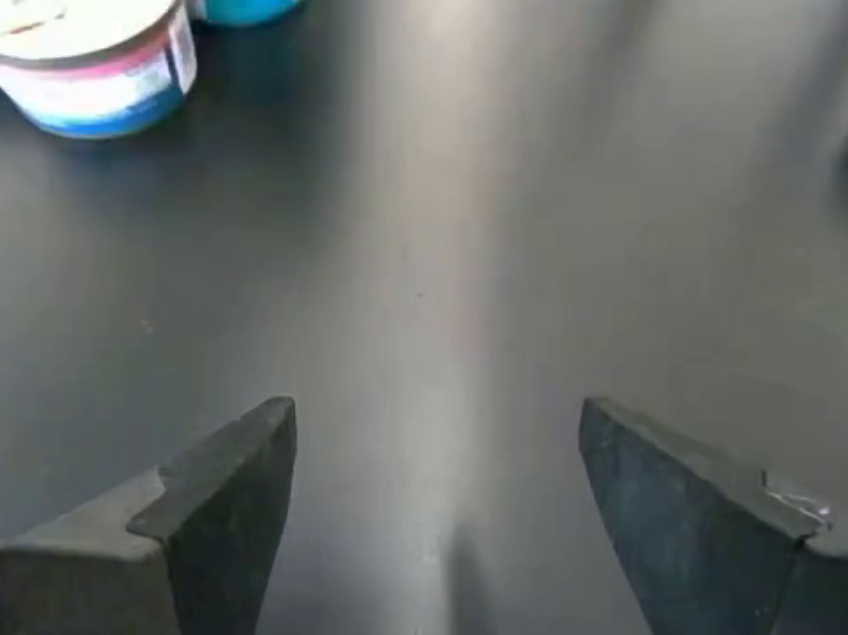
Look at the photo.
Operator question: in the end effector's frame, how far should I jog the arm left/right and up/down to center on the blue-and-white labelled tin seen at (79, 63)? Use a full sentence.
To center the blue-and-white labelled tin seen at (79, 63) on the tool axis, the gripper moves 12.1 cm to the left and 7.1 cm up.

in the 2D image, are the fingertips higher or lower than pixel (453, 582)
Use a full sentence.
The fingertips are higher in the 2D image.

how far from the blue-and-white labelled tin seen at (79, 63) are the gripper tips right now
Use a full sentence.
Measured from the fingertips, the blue-and-white labelled tin is 18.9 cm away.

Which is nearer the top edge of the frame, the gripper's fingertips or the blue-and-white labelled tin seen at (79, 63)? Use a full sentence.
The blue-and-white labelled tin seen at (79, 63) is closer to the top edge than the gripper's fingertips.

